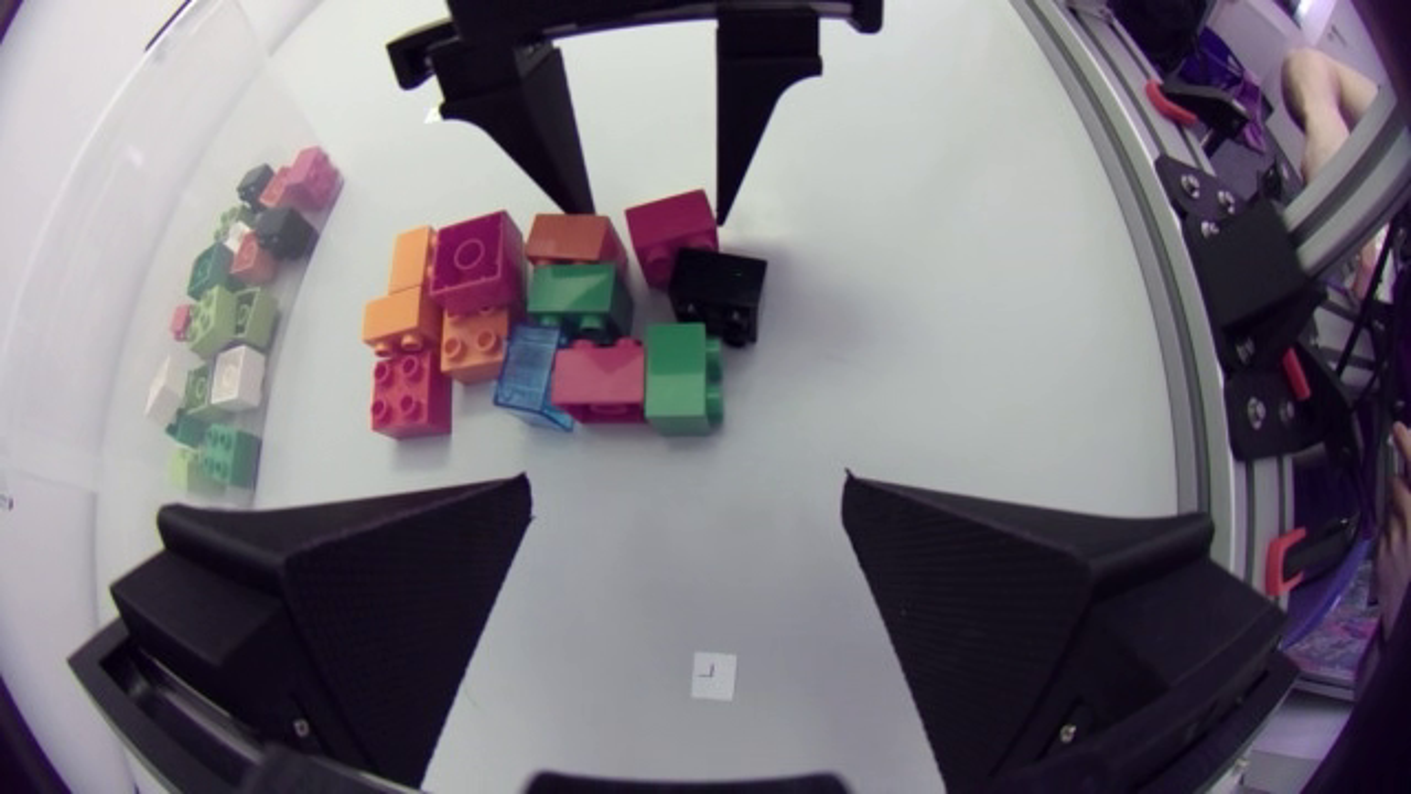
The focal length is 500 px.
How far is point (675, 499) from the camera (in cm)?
17.6
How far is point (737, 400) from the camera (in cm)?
18.6
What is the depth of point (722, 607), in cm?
16.1
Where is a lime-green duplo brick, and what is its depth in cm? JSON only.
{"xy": [684, 351], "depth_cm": 16.1}
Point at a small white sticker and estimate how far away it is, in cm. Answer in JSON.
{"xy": [713, 671], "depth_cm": 15.3}
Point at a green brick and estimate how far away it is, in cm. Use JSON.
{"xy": [256, 309], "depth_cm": 20.2}
